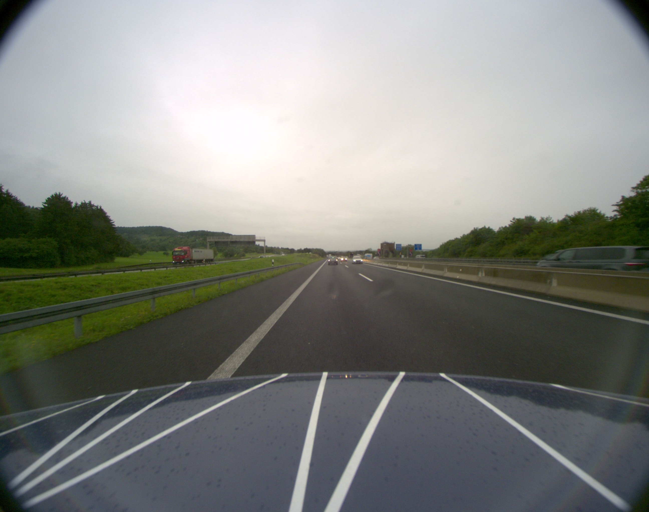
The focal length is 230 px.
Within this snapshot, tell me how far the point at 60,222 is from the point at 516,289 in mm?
76898

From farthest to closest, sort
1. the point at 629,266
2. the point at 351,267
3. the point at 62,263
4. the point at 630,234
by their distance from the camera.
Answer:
the point at 62,263
the point at 630,234
the point at 351,267
the point at 629,266

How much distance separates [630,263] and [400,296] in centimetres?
1024

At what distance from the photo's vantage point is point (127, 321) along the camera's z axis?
601 cm

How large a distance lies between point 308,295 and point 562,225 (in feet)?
222

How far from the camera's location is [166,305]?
315 inches

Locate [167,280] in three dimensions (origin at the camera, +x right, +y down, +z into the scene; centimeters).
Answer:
(-918, 126, 1326)

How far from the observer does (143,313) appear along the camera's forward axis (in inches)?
268

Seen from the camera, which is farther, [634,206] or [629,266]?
[634,206]

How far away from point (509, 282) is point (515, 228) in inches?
2778

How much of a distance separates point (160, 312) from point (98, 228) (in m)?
89.8

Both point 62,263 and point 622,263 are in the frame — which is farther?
point 62,263

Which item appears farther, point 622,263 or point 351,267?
point 351,267

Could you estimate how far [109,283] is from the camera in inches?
425

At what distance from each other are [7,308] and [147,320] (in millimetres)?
4165

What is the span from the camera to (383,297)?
8.80m

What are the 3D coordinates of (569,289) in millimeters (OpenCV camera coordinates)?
(7583, 980, 7106)

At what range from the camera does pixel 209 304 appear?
28.9ft

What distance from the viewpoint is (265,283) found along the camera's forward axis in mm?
15019

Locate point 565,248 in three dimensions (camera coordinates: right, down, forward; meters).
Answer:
(46.91, -1.96, 44.54)

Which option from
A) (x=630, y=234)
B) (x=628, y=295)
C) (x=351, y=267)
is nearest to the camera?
(x=628, y=295)

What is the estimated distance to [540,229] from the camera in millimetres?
57069

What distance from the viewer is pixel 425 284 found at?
12335 mm
